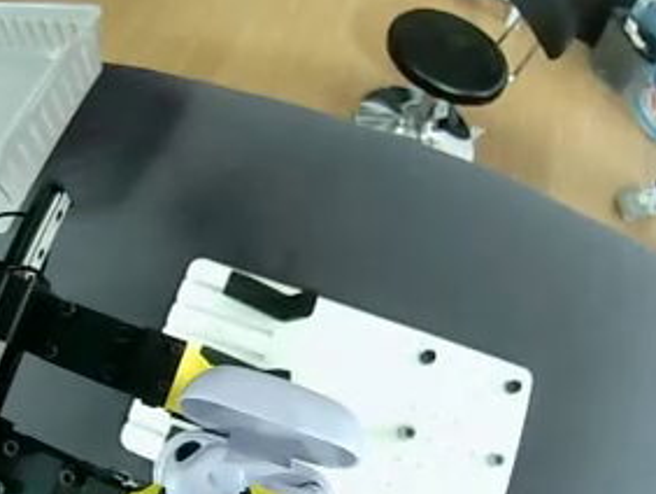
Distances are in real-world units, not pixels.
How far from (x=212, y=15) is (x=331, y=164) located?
1.418 m

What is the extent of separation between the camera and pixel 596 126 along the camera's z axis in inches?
64.06

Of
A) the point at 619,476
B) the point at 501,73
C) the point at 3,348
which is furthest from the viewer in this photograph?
the point at 501,73

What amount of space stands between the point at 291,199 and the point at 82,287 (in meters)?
0.193

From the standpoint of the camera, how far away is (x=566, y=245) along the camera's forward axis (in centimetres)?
45.0

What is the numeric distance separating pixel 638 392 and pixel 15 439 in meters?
0.499

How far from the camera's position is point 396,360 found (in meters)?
0.371

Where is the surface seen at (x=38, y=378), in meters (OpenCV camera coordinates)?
(-0.226, 0.101, 0.330)

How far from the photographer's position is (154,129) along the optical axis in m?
0.441

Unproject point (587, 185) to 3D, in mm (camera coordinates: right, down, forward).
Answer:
(889, -231, 1503)

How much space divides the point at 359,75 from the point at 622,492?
4.631 feet

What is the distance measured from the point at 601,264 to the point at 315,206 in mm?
296

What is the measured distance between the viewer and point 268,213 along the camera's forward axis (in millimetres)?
418

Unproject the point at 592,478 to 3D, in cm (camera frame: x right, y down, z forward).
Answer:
(24.8, 18.9, 36.0)

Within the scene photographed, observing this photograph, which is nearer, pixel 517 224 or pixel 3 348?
pixel 3 348

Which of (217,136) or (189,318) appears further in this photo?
(217,136)

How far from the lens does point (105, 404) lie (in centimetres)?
33.2

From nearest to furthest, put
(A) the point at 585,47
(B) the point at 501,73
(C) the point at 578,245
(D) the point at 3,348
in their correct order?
1. (D) the point at 3,348
2. (C) the point at 578,245
3. (B) the point at 501,73
4. (A) the point at 585,47

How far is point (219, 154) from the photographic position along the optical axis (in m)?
0.436

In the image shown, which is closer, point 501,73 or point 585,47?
point 501,73

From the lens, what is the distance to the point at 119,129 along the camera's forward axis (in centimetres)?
43.7

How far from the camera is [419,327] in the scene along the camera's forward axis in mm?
393

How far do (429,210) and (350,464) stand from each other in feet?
1.132
